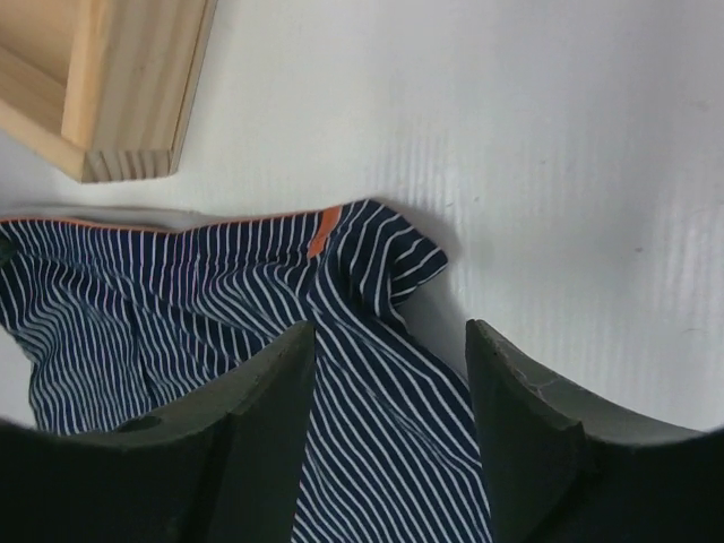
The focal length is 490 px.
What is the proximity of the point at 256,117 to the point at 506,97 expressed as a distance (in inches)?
4.54

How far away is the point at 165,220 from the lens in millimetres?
273

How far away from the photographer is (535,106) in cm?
17.3

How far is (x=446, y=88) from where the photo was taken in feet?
0.612

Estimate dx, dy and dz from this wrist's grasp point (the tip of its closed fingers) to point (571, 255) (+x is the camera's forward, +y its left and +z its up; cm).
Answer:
(2.9, -7.0, 2.3)

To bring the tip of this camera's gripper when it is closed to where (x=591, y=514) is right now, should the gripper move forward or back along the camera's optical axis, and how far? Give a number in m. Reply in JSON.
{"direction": "back", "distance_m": 0.093}

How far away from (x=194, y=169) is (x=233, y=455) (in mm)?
211

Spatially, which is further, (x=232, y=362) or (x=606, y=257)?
(x=232, y=362)

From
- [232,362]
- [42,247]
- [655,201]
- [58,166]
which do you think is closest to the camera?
[655,201]

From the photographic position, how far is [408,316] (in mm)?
216

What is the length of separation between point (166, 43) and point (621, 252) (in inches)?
8.04

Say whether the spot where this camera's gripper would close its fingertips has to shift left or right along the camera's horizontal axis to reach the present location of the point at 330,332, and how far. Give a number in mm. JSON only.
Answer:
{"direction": "left", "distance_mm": 22}

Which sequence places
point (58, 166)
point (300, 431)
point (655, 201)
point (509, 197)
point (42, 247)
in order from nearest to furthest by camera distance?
point (300, 431) → point (655, 201) → point (509, 197) → point (58, 166) → point (42, 247)

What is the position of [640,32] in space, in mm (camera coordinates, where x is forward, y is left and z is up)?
(153, -91, 78)

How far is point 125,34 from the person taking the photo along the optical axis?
198mm

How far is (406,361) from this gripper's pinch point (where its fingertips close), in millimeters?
55

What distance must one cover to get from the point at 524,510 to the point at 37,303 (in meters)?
0.343

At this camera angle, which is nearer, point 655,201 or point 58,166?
point 655,201

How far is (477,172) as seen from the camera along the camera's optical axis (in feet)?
0.616

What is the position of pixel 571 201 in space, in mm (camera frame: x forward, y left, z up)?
(174, -77, 25)

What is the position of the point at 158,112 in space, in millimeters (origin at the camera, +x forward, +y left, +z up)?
(231, 93, 73)

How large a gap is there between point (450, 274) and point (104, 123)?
0.519 ft

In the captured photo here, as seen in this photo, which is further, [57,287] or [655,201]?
[57,287]

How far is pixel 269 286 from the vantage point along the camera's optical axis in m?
0.214

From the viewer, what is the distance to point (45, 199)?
1.046 ft

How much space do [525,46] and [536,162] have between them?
1.60 inches

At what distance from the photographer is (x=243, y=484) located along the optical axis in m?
0.076
